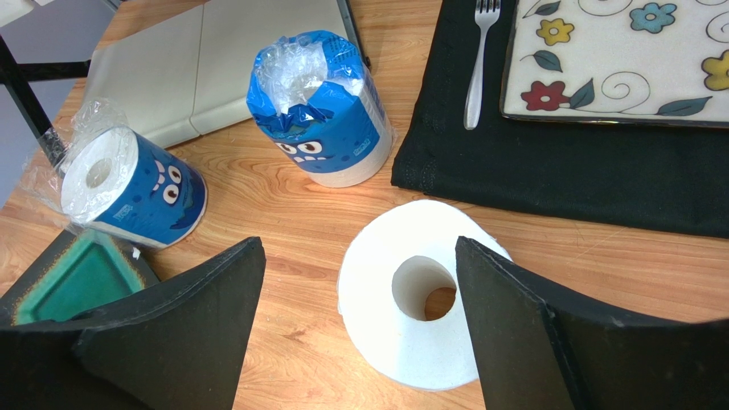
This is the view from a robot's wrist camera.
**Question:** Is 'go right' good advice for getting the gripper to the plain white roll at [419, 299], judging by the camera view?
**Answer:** Yes.

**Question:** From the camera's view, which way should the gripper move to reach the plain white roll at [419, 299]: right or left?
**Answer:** Right.

